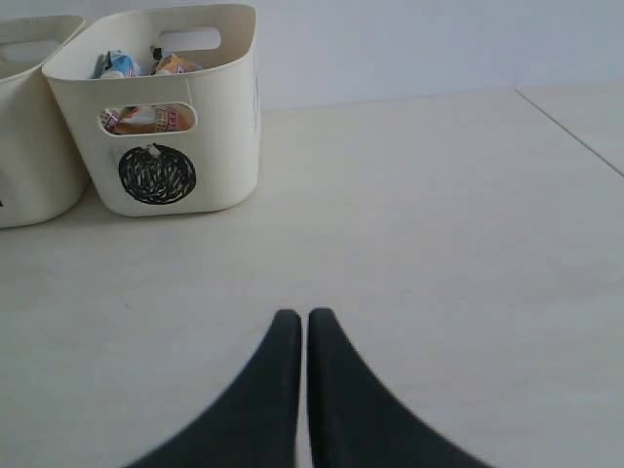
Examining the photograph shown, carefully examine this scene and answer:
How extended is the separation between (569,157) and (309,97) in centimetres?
33.1

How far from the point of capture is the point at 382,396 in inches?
3.11

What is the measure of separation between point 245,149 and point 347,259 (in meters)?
0.145

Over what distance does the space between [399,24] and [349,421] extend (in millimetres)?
624

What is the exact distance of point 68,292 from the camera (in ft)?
1.279

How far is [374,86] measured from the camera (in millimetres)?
666

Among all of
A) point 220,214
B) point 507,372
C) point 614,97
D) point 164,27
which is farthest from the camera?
point 614,97

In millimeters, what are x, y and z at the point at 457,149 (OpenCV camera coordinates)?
(168, -73, 551)

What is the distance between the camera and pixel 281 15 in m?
0.602

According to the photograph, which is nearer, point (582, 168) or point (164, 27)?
point (582, 168)

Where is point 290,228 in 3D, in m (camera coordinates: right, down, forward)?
(-0.019, 0.014, 0.445)

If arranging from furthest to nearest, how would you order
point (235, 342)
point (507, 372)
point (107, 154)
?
1. point (107, 154)
2. point (235, 342)
3. point (507, 372)

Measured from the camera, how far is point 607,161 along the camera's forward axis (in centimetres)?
51.3

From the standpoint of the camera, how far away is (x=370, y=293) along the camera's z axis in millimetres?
370

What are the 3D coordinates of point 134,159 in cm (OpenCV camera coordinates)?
(-15.5, -4.8, 42.4)

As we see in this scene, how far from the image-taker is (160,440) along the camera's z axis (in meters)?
0.283

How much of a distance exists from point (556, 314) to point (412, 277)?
0.337ft

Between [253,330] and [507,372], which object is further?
[253,330]

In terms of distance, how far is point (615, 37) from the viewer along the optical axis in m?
0.656

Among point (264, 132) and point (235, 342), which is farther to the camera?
point (264, 132)

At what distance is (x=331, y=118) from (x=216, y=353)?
391 mm

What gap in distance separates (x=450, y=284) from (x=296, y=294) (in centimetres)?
12.0

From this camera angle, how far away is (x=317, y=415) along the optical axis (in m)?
0.086
